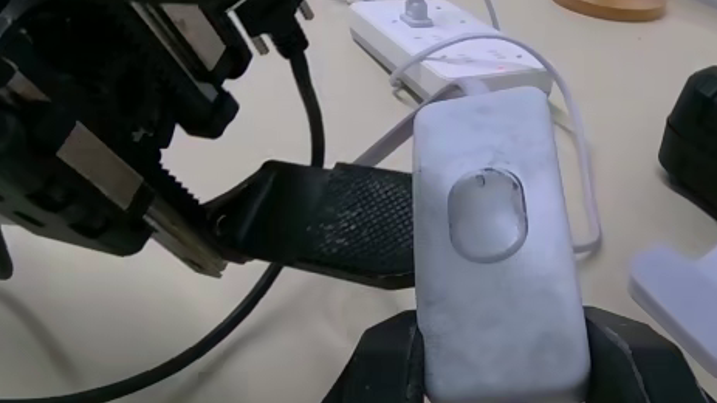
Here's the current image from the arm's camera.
How wide is the small white switch, so I know how far to open the claw? (in cm) Reply in plain English.
Approximately 1.2 cm.
please estimate depth for the small white switch
(in cm) Reply in plain English.
It's 9.4 cm away.
